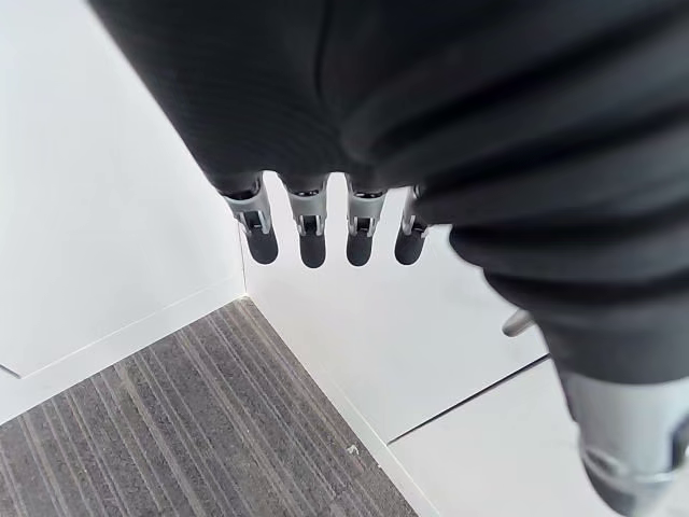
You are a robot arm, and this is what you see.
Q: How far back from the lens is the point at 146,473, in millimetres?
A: Somewhere near 497 mm.
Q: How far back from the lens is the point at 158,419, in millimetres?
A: Somewhere near 539 mm.
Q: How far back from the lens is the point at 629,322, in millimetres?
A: Somewhere near 63 mm.
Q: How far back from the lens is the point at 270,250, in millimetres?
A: Somewhere near 150 mm.
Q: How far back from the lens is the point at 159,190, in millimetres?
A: Somewhere near 384 mm.
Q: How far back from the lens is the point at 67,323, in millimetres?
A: Somewhere near 454 mm.
